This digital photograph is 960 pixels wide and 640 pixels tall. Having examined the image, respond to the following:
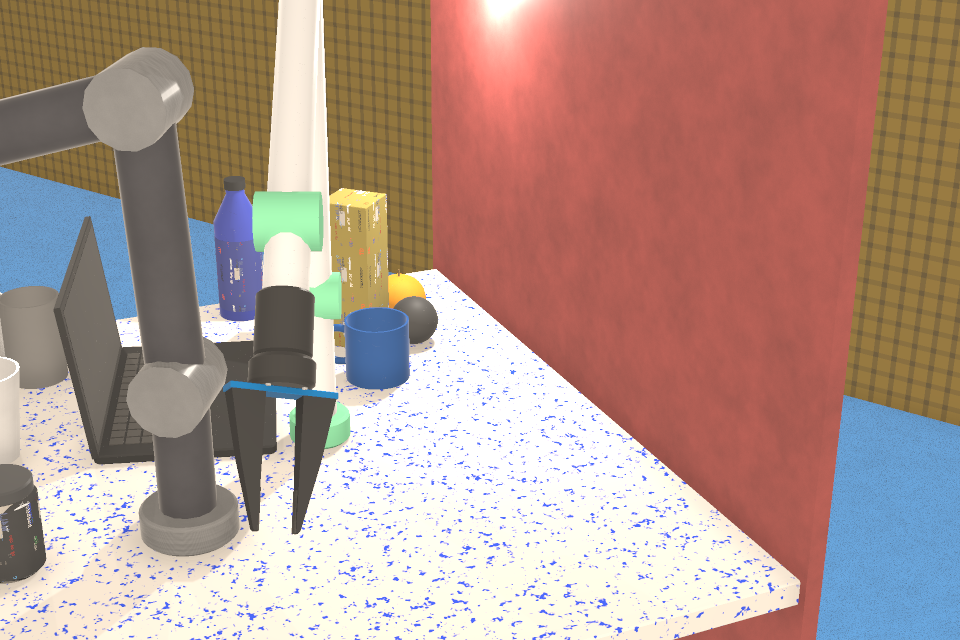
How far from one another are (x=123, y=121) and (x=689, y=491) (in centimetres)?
75.4

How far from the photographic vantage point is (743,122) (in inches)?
58.07

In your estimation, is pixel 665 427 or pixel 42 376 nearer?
pixel 665 427

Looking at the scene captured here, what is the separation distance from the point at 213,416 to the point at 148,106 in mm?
559

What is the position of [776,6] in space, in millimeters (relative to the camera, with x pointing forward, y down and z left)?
(1394, -297, -281)

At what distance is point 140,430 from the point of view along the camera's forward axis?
1.787 metres

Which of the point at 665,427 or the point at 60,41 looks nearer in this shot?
the point at 665,427

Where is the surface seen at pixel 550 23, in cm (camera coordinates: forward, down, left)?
(182.6, -36.8, -8.7)

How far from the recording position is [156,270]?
1.445 meters

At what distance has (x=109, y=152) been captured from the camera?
5.365m

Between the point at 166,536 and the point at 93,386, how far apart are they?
0.987ft

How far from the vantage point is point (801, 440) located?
1472mm

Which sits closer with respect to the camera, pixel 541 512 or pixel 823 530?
pixel 823 530

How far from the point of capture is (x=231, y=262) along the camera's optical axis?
2091 millimetres

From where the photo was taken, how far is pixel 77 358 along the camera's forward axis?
5.570 ft

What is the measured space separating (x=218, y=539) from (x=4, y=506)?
221mm

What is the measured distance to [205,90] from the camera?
195.76 inches
